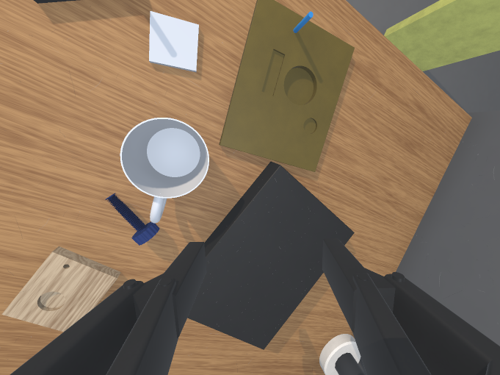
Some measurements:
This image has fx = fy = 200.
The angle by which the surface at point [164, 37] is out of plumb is 90°.
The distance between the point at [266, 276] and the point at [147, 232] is 16.8 cm.
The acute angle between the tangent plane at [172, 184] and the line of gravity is 7°.
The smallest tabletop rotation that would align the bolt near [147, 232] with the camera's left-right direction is 57°.
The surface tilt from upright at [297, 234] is 90°.
